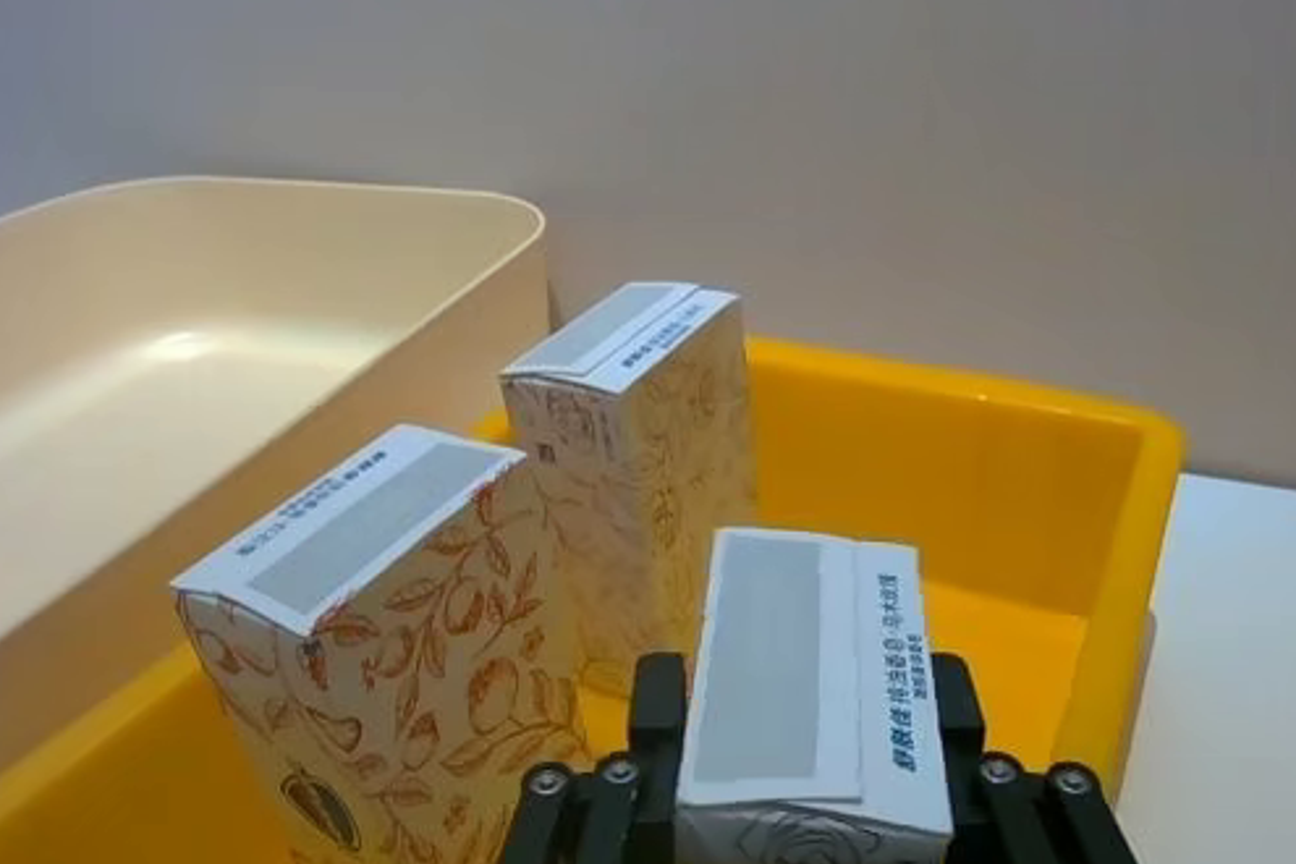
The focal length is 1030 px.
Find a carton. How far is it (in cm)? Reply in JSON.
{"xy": [378, 632], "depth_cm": 17.8}
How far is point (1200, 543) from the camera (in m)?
0.345
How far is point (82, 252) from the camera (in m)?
0.465
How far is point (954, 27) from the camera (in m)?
0.332
